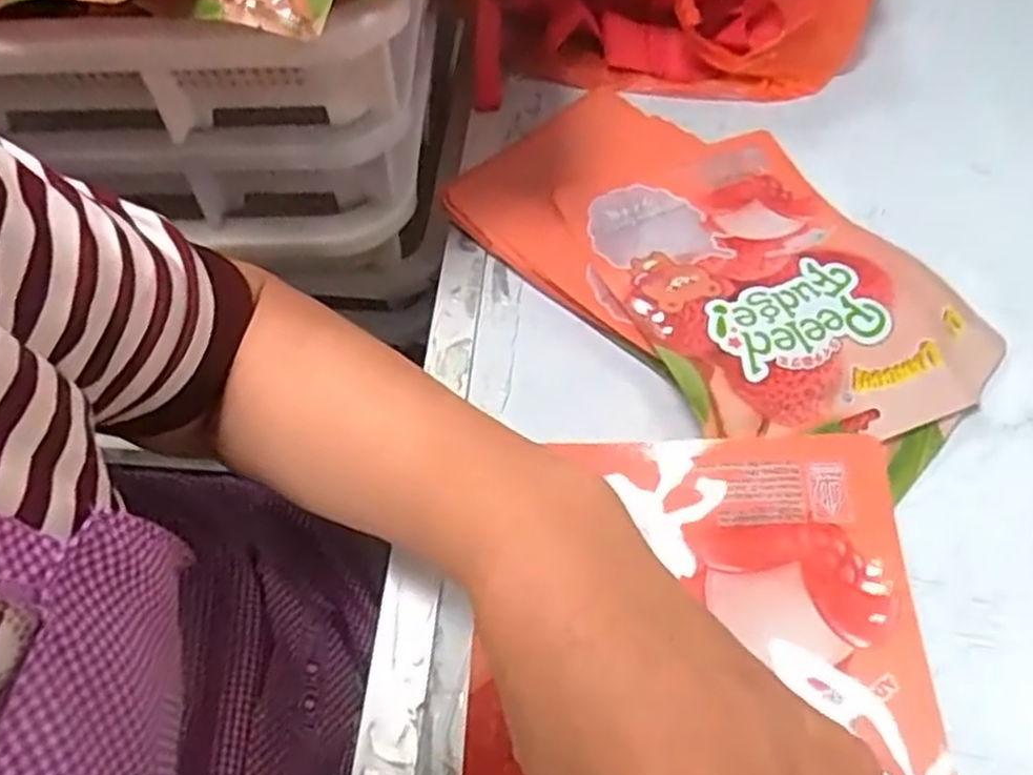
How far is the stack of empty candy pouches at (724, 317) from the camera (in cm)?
44.7
